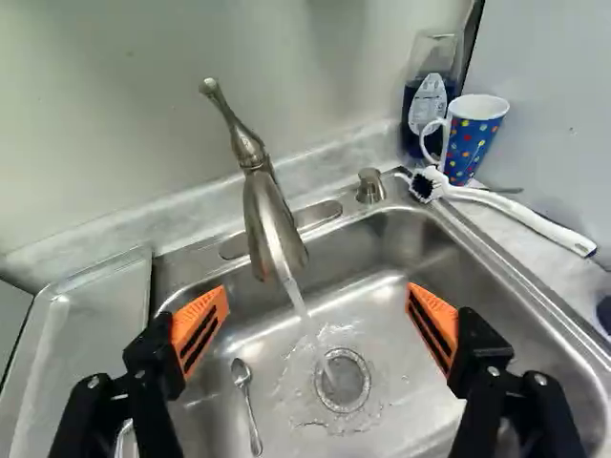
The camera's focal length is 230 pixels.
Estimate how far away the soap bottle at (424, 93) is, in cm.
40.4
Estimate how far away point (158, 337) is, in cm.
11.6
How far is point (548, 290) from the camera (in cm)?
30.7
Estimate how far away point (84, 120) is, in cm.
31.5
